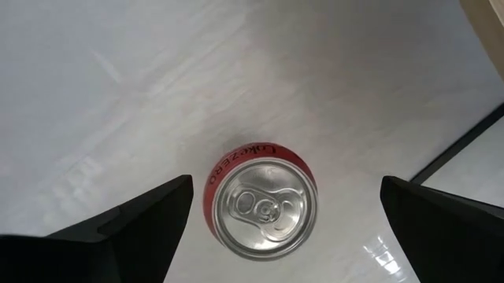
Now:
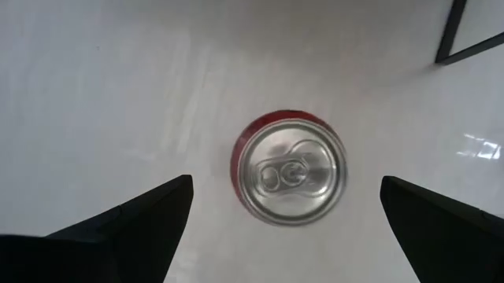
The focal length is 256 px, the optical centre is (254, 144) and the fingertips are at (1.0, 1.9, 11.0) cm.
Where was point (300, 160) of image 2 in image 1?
[279, 204]
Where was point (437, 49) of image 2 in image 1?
[415, 174]
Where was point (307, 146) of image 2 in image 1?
[292, 196]
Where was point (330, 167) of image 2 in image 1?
[298, 222]
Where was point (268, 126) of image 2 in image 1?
[274, 159]
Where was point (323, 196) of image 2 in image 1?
[277, 243]
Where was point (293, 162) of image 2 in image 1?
[272, 201]
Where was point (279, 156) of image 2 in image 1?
[265, 190]
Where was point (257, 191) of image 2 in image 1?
[228, 208]
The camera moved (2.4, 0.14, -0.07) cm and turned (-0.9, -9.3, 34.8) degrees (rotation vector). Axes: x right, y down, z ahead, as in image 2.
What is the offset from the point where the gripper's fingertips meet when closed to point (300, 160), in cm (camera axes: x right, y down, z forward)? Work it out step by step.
Match in image 1: (279, 204)
Lens distortion: small
Corrected for the turn = (279, 204) rotated by (0.9, 9.3, -34.8) degrees = (349, 164)
Shift in x = 349 - 300 = 49 px
Pixels from centre = 349 - 254 = 95 px
Depth = (focal length · move right - pixels from centre · move ahead) / shift = (256 · 2.4 - 95 · (-0.07)) / 49 = (614.4 - (-6.65)) / 49 = 621.05 / 49 = 12.7 cm
Right of the camera = (x - centre x) · depth / focal length = (300 - 254) · 12.7 / 256 = 2.3 cm
Down from the camera = (y - centre y) · depth / focal length = (160 - 144) · 12.7 / 256 = 0.8 cm
Offset = (right, down, depth) - fingertips = (2.3, 0.8, 12.7) - (1.0, 1.9, 11.0) = (1.3, -1.1, 1.7) cm
Would closing now pinch that exact spot? no
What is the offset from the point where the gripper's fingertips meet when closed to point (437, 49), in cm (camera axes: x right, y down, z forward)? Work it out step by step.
Match in image 1: (415, 174)
Lens distortion: small
Corrected for the turn = (415, 174) rotated by (0.9, 9.3, -34.8) degrees = (463, 51)
Shift in x = 463 - 437 = 26 px
Pixels from centre = 463 - 254 = 209 px
Depth = (focal length · move right - pixels from centre · move ahead) / shift = (256 · 2.4 - 209 · (-0.07)) / 26 = (614.4 - (-14.63)) / 26 = 629.03 / 26 = 24.2 cm
Right of the camera ≈ 17.6 cm
Down from the camera ≈ -9.1 cm
Offset = (right, down, depth) - fingertips = (17.6, -9.1, 24.2) - (1.0, 1.9, 11.0) = (16.6, -11.0, 13.2) cm
Would closing now pinch that exact spot? no
